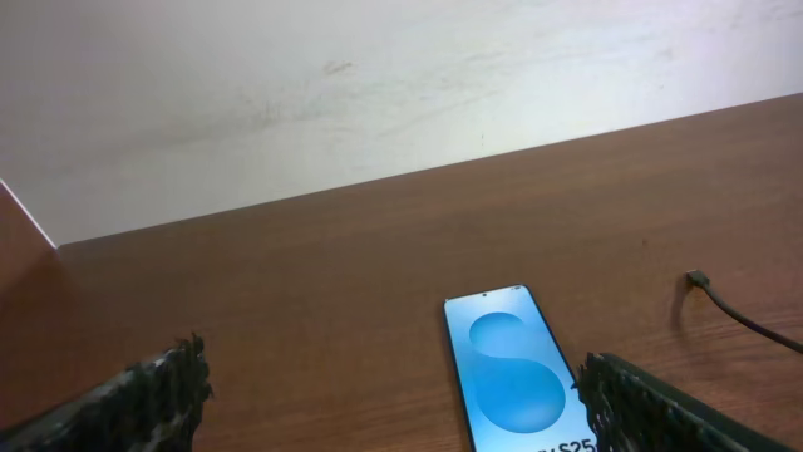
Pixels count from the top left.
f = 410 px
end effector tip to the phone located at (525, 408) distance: 199 millimeters
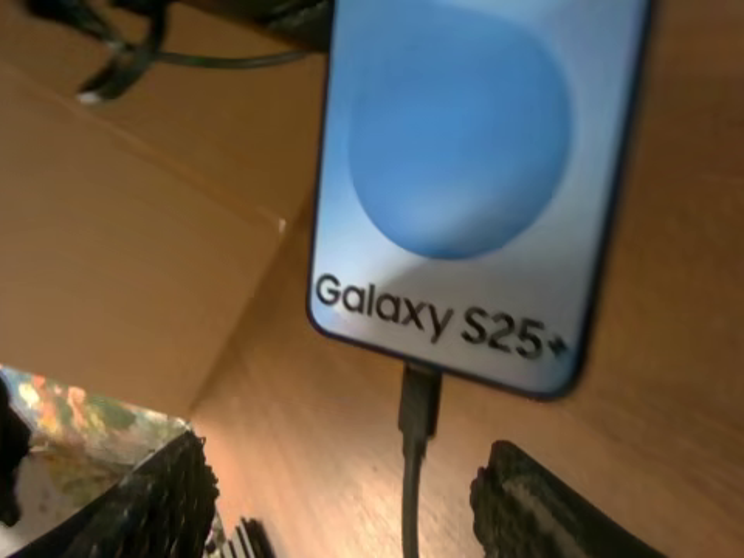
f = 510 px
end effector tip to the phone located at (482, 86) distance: 86 millimeters
